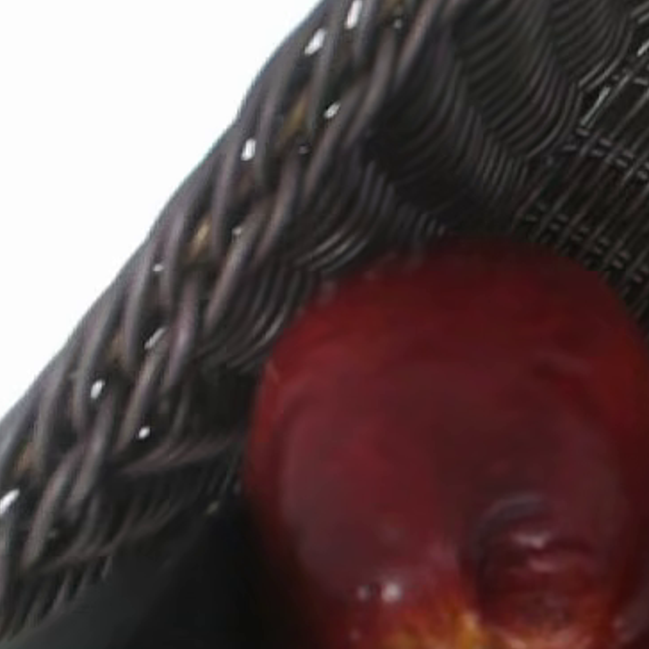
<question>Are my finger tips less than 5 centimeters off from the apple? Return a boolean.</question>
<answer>True</answer>
